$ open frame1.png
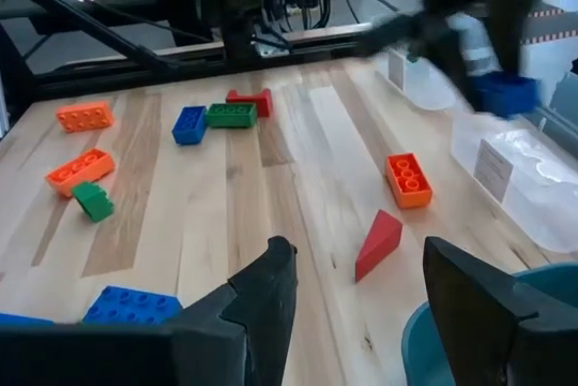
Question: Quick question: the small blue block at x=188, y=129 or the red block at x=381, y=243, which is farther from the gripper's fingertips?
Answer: small blue block

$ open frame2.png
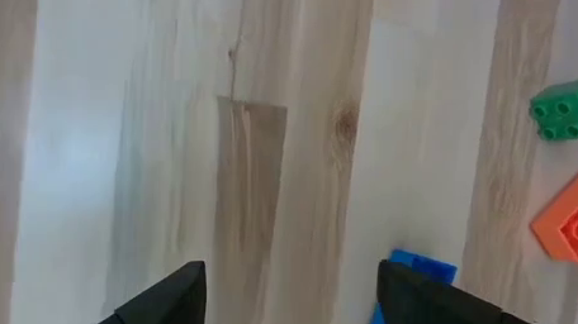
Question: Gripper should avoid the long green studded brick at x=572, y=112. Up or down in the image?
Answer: down

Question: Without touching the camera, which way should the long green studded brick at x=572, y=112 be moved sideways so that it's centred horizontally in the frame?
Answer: left

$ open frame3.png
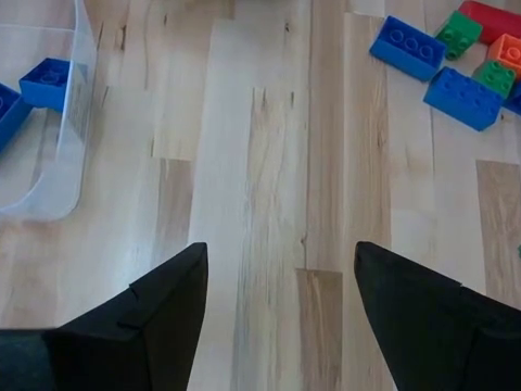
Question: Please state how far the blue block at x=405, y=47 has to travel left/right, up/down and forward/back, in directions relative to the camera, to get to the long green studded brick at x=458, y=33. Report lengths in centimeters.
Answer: 5.2 right, 1.5 up, 0.3 forward

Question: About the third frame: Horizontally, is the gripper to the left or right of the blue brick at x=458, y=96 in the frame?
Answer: left

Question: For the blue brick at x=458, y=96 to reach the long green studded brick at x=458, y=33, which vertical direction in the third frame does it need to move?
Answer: up

